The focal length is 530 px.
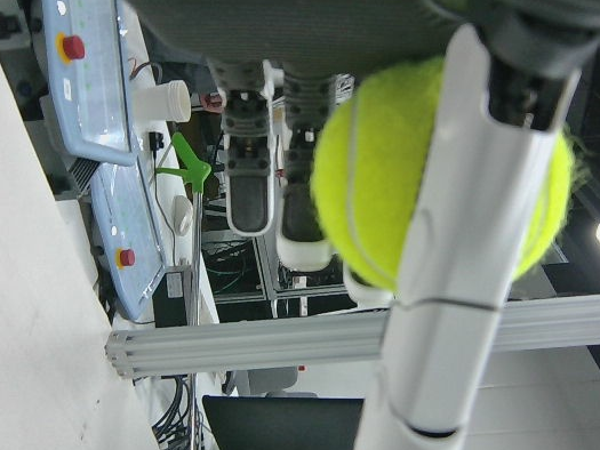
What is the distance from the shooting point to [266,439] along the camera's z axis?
1.102 meters

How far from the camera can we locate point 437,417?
9.0cm

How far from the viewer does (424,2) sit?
0.257 feet

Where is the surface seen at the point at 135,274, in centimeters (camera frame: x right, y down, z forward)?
(-28.5, 8.6, 92.6)

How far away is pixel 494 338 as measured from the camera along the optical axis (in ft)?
2.098

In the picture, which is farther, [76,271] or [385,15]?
[76,271]

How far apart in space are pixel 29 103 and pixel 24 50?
0.066m

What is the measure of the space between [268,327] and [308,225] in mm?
524

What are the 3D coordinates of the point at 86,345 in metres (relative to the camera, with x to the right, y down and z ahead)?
(-0.258, 0.145, 0.650)

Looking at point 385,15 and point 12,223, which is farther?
point 12,223

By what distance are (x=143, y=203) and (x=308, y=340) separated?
0.494 metres

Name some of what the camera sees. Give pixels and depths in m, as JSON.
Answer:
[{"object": "ball", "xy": [368, 195], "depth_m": 0.102}]

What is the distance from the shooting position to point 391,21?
8.4 centimetres

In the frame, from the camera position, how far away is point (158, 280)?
1.034 metres

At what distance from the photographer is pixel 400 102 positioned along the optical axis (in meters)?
0.095

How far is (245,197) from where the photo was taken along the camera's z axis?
0.610ft

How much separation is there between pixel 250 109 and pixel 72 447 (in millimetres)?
576

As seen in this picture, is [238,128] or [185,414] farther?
[185,414]
